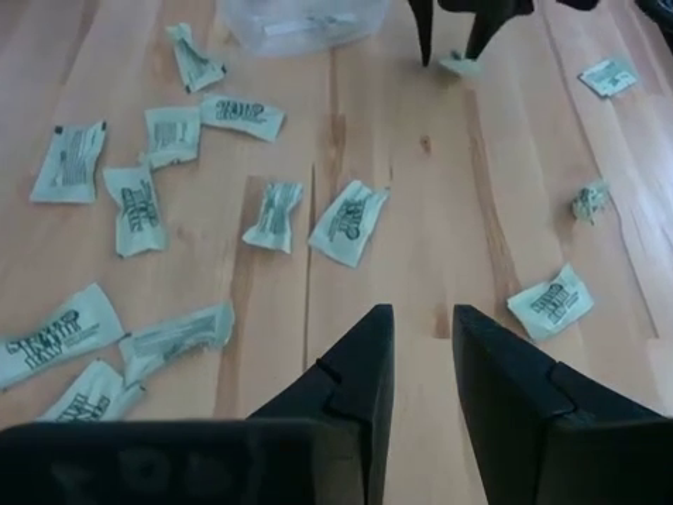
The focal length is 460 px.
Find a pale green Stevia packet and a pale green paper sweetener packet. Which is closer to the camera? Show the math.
Pale green Stevia packet: pixel (127, 181), depth: about 28.5 cm
Pale green paper sweetener packet: pixel (79, 329), depth: about 24.0 cm
Depths: 24.0 < 28.5
Closer: pale green paper sweetener packet
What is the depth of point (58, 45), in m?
0.333
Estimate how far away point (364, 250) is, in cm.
29.5
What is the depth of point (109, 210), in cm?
27.7
